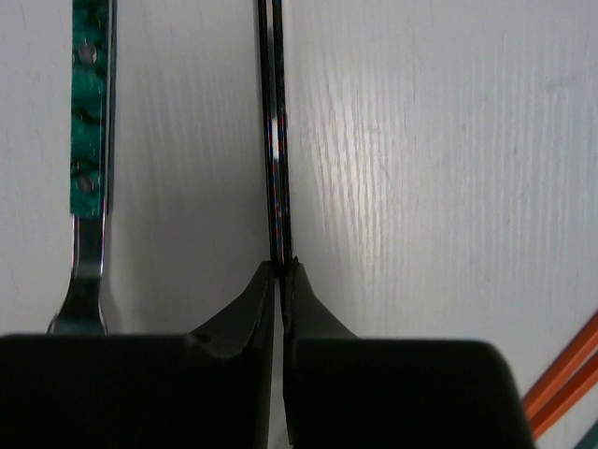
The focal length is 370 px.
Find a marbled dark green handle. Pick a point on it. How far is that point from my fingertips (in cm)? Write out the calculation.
Where the fingertips would meet: at (283, 271), depth ≈ 14.9 cm
Marbled dark green handle: at (90, 95), depth ≈ 13.1 cm
Forward = object depth - fingertip depth = 13.1 - 14.9 = -1.8 cm
Right of the fingertips ≈ -6.9 cm
Down from the fingertips ≈ -6.5 cm
Distance = √(forward² + right² + down²) = √((-1.8)² + (-6.9)² + (-6.5)²) = 9.6 cm
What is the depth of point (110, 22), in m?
0.130
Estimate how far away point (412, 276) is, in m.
0.154
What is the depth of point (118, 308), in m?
0.149
